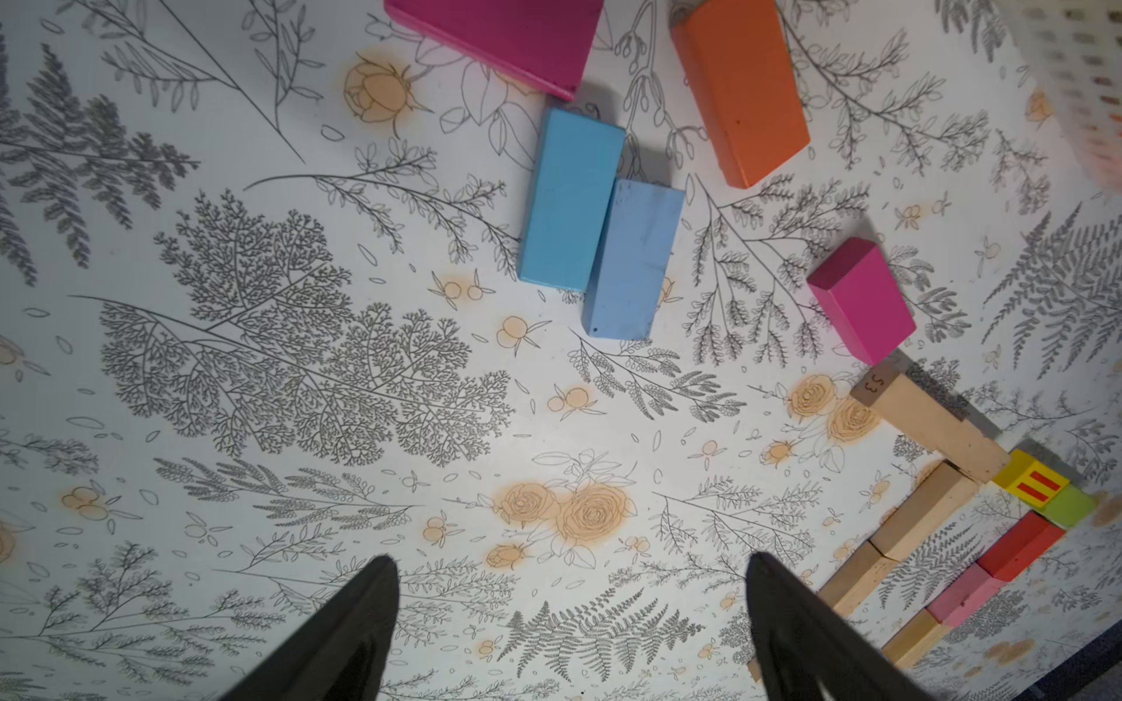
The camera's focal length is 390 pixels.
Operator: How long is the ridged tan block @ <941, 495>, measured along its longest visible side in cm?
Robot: I'd say 7.4 cm.
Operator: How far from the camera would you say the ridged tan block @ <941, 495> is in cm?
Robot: I'd say 27.3 cm.
